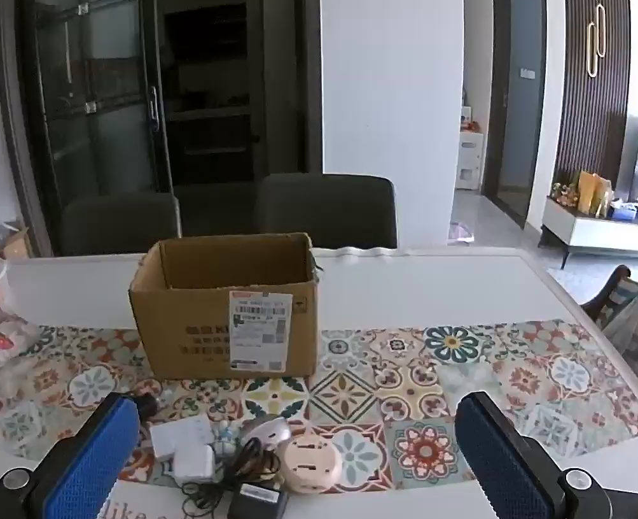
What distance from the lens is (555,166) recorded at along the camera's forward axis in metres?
2.440

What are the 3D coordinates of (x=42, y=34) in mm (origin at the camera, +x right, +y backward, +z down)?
(-1342, -1348, -1156)

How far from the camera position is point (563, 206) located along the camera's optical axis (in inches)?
91.81

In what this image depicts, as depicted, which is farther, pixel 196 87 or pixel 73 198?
pixel 196 87

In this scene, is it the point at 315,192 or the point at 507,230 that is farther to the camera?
the point at 507,230

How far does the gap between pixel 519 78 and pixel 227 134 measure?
2836mm

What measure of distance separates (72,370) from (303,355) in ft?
1.235

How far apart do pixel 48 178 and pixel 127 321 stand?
1.612m

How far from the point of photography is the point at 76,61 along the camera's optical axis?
1454 millimetres

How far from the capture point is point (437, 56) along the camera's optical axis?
4.756 feet

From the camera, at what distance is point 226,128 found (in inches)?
117.34

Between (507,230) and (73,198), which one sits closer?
(73,198)

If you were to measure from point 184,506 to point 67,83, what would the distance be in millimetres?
1956

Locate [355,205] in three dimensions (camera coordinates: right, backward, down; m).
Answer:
(0.097, -1.041, -0.144)

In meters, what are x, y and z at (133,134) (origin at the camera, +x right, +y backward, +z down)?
(-0.880, -1.668, -0.613)

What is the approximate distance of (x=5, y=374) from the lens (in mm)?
488

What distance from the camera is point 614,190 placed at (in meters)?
2.474

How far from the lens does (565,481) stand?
6.3 cm

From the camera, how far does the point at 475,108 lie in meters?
3.610

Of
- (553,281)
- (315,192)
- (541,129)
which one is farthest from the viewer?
(541,129)

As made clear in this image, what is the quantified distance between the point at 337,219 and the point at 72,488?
99.7 centimetres

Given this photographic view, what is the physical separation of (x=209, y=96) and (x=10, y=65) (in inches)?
64.74

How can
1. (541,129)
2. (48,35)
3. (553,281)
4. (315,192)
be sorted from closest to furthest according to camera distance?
(553,281)
(315,192)
(48,35)
(541,129)
